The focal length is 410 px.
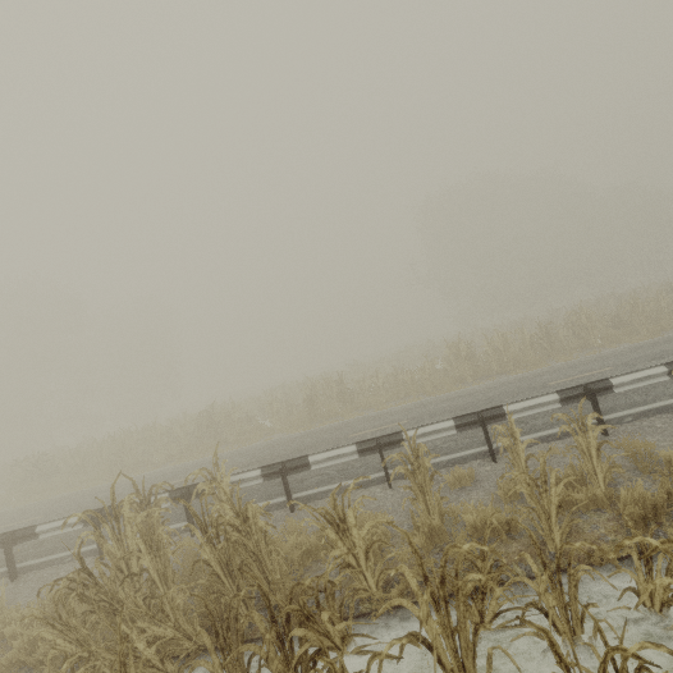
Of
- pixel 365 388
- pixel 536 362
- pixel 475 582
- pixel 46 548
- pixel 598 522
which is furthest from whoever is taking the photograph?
pixel 365 388

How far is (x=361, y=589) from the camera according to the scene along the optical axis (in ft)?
15.8

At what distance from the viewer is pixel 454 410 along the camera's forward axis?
38.4ft

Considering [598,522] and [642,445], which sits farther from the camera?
[642,445]

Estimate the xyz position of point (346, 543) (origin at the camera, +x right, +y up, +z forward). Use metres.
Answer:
(0.11, -2.23, 4.56)

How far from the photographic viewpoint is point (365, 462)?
9380 millimetres

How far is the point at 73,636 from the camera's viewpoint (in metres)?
4.83

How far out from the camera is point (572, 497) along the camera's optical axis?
15.3 feet

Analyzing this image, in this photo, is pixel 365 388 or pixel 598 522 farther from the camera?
pixel 365 388

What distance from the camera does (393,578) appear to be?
17.0 feet

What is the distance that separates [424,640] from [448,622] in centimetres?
25

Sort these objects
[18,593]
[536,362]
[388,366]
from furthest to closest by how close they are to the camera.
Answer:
1. [388,366]
2. [536,362]
3. [18,593]

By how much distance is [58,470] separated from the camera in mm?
21669

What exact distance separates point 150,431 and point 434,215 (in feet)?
114

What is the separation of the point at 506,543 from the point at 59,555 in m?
9.25

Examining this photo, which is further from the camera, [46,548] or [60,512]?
[60,512]

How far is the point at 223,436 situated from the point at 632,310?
19.6 meters

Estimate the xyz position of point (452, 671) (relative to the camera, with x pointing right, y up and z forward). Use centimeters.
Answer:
(92, -263, 336)

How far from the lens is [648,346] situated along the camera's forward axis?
13.2m
